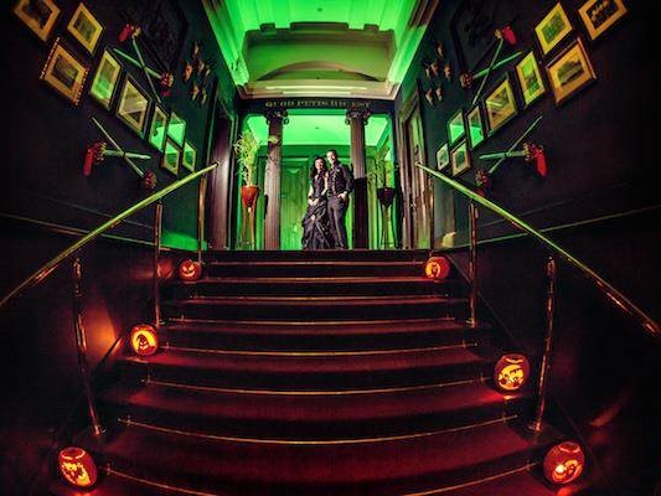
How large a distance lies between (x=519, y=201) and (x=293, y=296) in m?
2.20

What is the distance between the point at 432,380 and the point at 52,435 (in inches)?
87.7

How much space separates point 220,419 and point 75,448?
68 centimetres

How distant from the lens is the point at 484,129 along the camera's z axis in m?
3.17

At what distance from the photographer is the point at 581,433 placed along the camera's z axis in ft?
5.50

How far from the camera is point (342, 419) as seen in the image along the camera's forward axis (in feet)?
5.11

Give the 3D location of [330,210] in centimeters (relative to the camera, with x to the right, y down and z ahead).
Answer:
(0, -68, 522)

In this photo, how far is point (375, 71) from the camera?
22.2 feet

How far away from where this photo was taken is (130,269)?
7.77 feet

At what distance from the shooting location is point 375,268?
2.99 meters

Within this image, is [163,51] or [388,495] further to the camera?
[163,51]

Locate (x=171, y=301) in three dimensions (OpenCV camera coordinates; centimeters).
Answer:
(-136, 46, 245)

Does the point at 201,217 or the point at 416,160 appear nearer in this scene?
the point at 201,217

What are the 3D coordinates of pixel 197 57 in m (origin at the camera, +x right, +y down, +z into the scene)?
(-1.93, -2.77, 4.18)

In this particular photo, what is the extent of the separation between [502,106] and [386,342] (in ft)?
8.38

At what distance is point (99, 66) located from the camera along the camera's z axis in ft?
7.67

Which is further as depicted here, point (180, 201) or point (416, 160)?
point (416, 160)

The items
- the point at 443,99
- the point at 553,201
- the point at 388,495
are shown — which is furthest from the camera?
the point at 443,99

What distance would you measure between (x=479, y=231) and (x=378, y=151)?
6.39 m

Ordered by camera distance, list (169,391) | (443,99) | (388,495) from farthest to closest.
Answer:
(443,99) > (169,391) > (388,495)

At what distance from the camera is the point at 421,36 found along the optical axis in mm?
5115

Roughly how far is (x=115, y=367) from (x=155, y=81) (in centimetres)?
299

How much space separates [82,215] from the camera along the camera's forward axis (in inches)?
81.1
